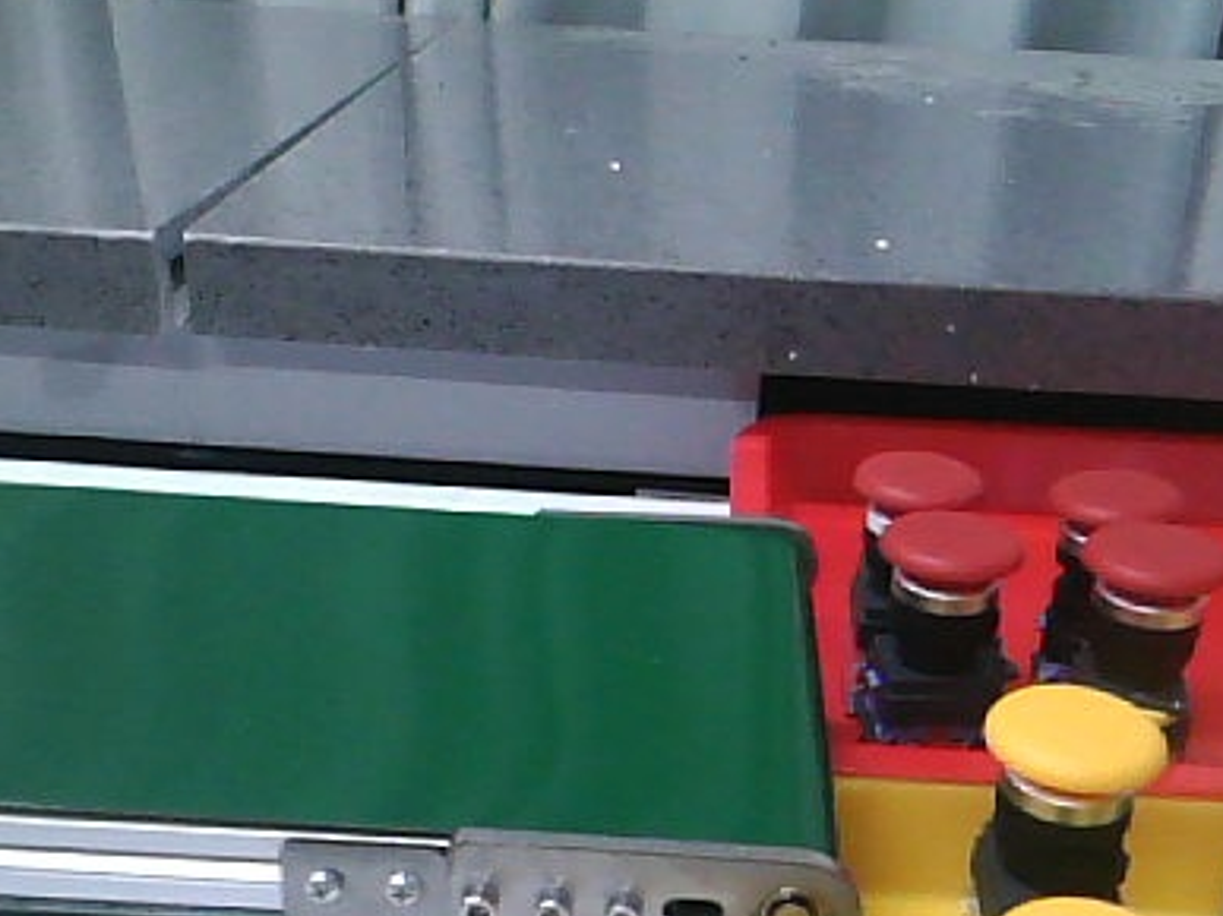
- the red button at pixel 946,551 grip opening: 1.4 inches.
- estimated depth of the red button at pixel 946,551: 16.1 inches.
